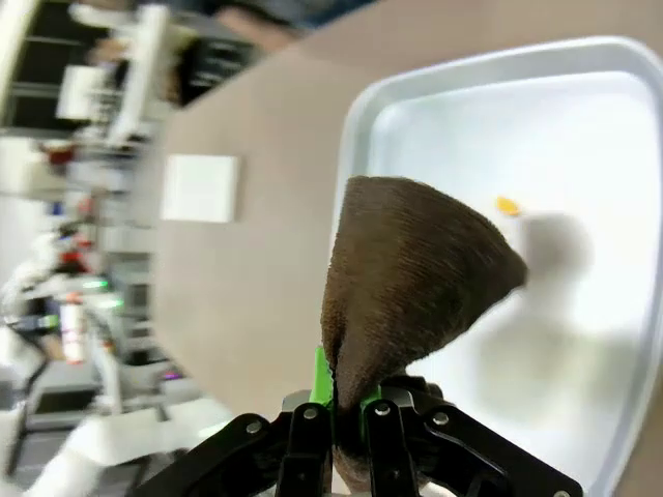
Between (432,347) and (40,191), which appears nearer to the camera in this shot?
(432,347)

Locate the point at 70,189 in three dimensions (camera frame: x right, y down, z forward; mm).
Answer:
(-3666, -923, 4397)

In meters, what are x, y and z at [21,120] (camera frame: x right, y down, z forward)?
(-4.369, -1.901, 3.781)

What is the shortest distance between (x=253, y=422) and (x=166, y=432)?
2.706 feet

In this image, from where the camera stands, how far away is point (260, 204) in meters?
0.537

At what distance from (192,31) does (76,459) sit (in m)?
2.422

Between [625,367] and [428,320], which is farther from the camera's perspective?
[625,367]

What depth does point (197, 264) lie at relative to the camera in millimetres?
712

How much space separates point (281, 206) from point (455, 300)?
408mm

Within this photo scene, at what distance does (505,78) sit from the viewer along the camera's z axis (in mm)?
260

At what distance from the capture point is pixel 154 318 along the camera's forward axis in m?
0.960

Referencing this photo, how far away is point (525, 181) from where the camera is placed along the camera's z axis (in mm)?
255

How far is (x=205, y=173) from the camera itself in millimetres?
594

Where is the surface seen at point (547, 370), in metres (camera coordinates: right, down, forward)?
(0.159, 0.084, 0.238)

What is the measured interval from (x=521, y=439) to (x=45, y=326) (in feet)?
2.817

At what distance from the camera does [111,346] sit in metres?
2.083

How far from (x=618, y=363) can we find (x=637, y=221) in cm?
9.7

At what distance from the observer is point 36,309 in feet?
2.154

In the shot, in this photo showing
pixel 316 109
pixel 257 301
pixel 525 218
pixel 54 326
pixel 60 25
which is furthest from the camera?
pixel 60 25

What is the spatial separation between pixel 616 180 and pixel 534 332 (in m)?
0.126

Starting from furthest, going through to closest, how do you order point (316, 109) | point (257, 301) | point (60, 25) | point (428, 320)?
point (60, 25)
point (257, 301)
point (316, 109)
point (428, 320)

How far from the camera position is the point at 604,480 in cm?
18.4

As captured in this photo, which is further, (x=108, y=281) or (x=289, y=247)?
(x=108, y=281)
